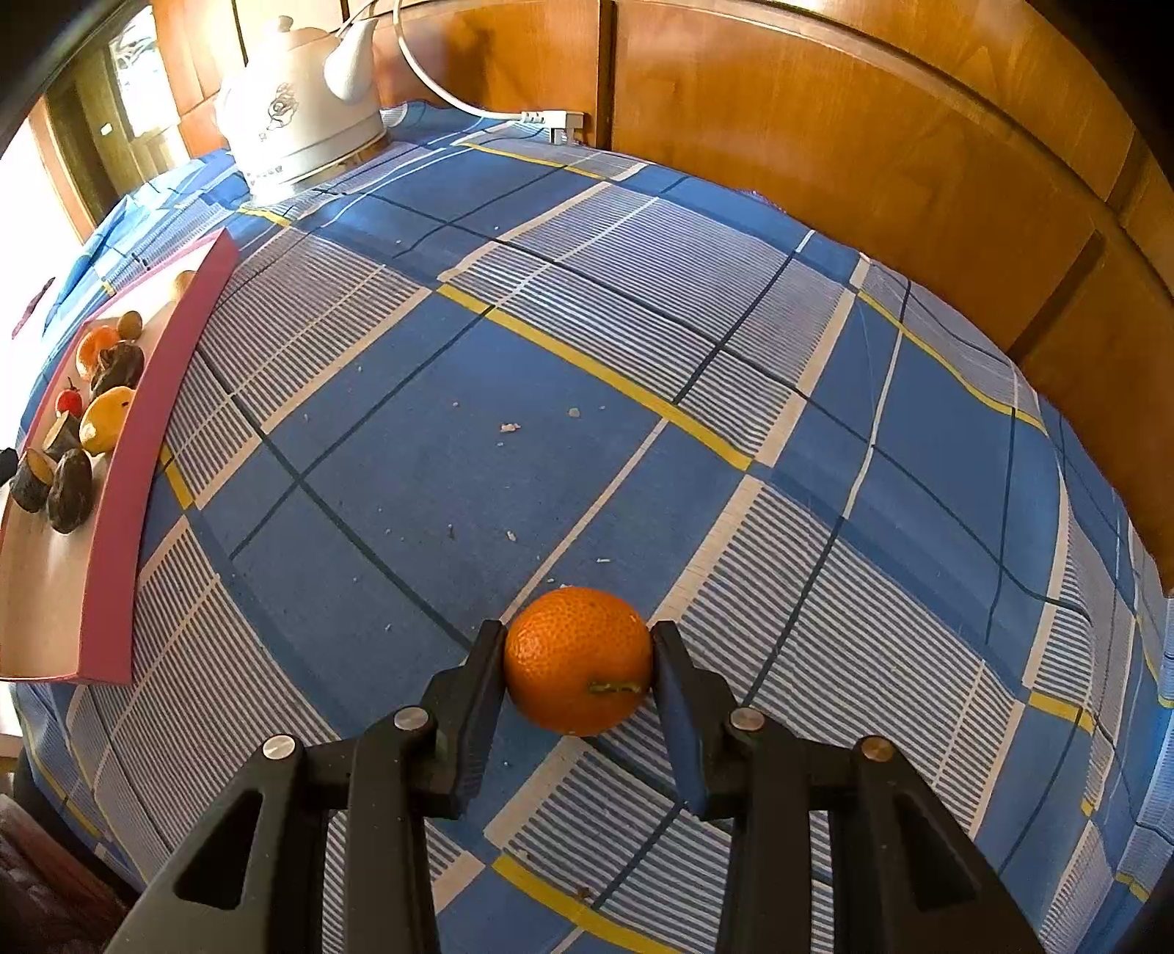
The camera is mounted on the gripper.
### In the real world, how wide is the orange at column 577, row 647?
roughly 36mm

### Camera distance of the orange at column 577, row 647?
roughly 98mm

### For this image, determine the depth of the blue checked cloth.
roughly 160mm

